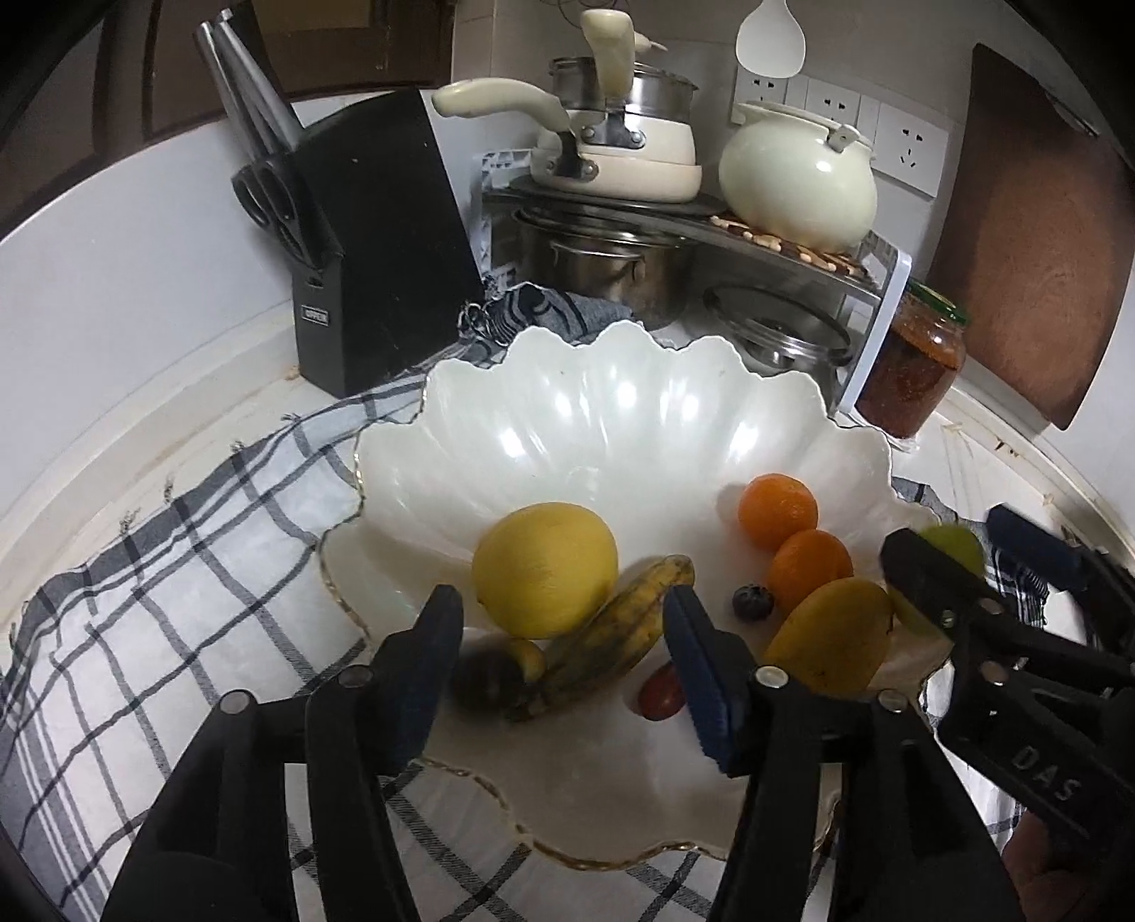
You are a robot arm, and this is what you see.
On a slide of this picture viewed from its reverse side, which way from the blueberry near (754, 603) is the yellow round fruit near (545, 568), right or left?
right
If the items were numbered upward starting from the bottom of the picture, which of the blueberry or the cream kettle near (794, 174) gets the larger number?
the cream kettle
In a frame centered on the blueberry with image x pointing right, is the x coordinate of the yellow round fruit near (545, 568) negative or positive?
negative
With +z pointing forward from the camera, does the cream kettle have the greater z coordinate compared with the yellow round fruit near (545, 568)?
yes
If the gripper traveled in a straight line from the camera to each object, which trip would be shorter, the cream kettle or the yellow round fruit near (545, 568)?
the yellow round fruit
